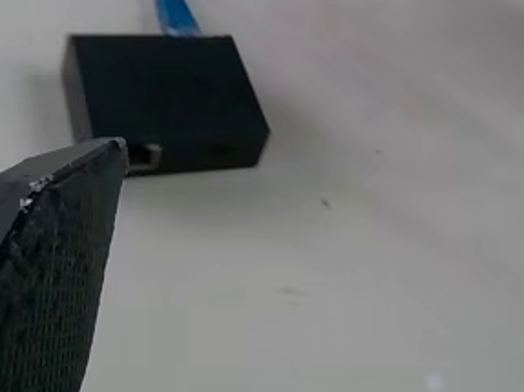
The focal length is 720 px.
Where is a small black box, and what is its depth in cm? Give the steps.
Location: (178, 95)
Opposite edges: (68, 104), (258, 104)
Size in the image = 258 - 68 = 190 px
True size ≈ 5.5 cm
Distance = focal length · true size / size in the image = 720 · 5.5 / 190 = 20.8 cm
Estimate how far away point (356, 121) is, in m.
0.242
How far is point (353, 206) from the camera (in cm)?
21.5
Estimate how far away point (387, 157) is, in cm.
23.5
